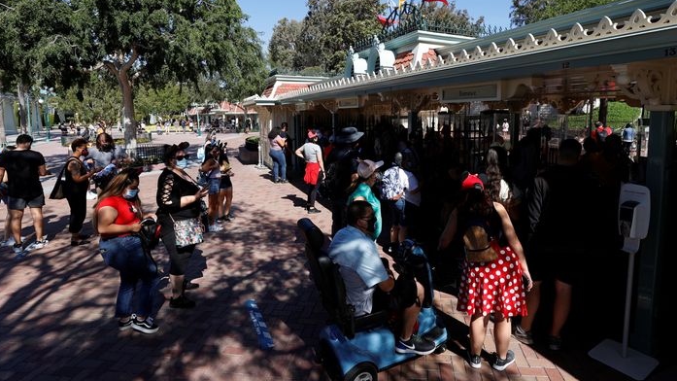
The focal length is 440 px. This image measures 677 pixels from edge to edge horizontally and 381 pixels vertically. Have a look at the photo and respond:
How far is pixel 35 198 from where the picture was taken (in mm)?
6391

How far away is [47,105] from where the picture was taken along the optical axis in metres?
48.5

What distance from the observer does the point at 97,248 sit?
6762 mm

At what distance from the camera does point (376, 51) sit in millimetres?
13457

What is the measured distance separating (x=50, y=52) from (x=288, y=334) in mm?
13501

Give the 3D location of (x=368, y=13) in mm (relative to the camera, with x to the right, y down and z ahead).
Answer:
(2848, -16707, 41036)

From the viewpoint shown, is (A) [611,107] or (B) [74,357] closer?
(B) [74,357]

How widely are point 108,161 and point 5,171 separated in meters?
1.55

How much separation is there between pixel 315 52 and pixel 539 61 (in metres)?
44.6

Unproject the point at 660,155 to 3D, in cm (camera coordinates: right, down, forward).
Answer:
(238, -25, 316)

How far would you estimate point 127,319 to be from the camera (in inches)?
161

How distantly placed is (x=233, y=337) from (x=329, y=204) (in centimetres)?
576

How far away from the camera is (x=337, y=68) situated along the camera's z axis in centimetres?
4064

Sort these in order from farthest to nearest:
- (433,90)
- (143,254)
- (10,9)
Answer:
1. (10,9)
2. (433,90)
3. (143,254)

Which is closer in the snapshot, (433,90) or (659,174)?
(659,174)

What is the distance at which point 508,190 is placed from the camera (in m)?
4.07

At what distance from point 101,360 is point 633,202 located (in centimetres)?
433

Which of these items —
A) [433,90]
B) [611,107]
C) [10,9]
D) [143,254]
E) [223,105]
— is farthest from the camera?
[223,105]

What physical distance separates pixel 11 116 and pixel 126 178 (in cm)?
6639

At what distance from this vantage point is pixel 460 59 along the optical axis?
522 cm

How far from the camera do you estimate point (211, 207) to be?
7.69 meters

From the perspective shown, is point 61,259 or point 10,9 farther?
point 10,9

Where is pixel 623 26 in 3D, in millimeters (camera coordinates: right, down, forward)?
(2057, -1183, 3097)
